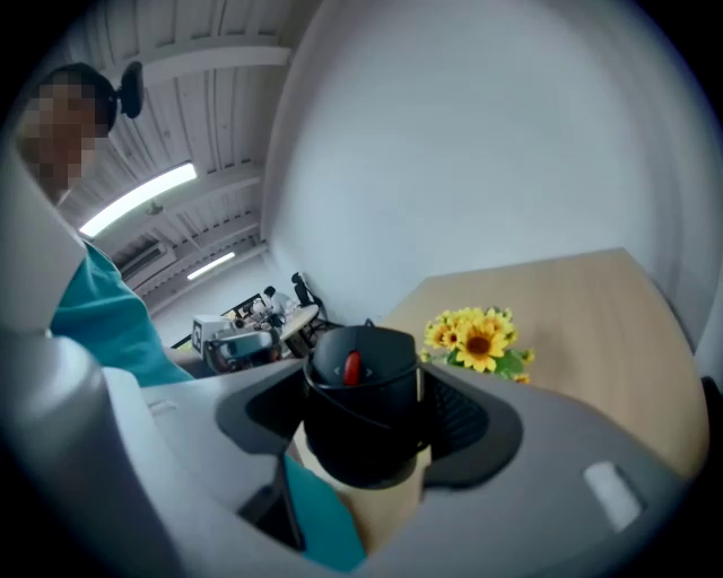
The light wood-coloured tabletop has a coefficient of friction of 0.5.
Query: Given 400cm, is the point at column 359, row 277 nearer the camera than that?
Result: yes
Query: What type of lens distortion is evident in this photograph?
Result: Fisheye distortion
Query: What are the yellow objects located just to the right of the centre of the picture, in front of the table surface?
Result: Sunflowers
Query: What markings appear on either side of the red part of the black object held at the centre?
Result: Small arrow-like marks appear on either side of the red part.
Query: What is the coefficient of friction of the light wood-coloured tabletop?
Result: The coefficient of friction of the tabletop is 0.5.
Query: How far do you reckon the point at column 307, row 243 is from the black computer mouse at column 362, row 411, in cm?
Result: 231cm
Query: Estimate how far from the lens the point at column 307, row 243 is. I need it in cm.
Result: 218cm
